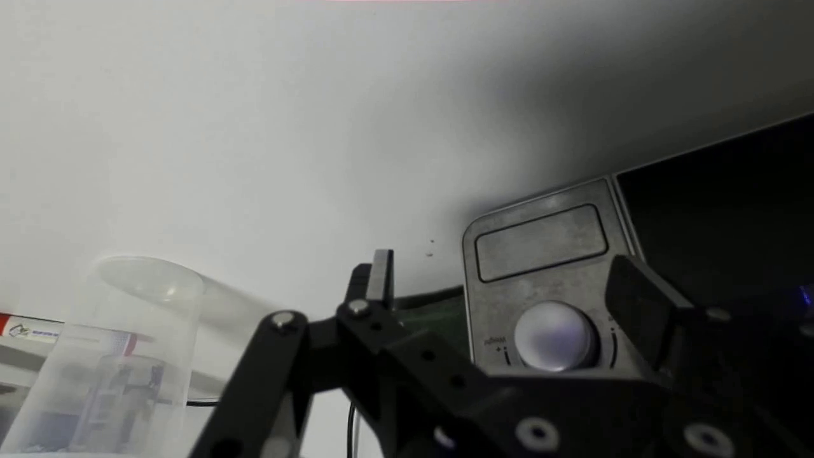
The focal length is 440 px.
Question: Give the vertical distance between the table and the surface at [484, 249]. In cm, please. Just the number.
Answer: 3.5

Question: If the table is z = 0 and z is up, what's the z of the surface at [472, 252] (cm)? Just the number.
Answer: 3.4

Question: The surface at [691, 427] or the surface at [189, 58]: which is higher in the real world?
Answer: surface at [691, 427]

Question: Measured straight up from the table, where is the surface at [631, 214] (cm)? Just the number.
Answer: 3.7

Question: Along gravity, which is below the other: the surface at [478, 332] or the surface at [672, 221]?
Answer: surface at [672, 221]

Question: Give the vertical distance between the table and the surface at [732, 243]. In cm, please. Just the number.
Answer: 6.0

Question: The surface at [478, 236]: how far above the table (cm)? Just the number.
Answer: 2.6

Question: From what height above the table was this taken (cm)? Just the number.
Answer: 14.4

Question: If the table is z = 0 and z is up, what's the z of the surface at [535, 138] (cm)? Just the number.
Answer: 0.0

